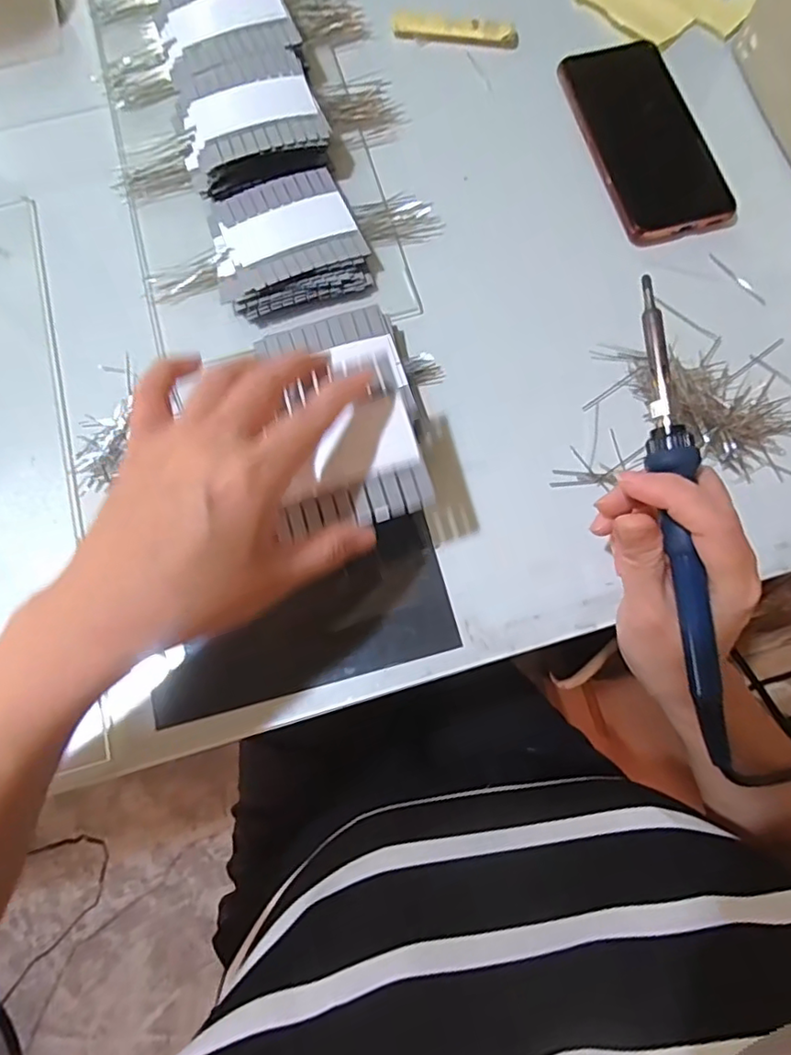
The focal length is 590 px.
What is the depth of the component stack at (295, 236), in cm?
38.8
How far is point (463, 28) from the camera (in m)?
0.44
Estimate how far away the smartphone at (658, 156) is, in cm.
41.3
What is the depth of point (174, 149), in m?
0.39
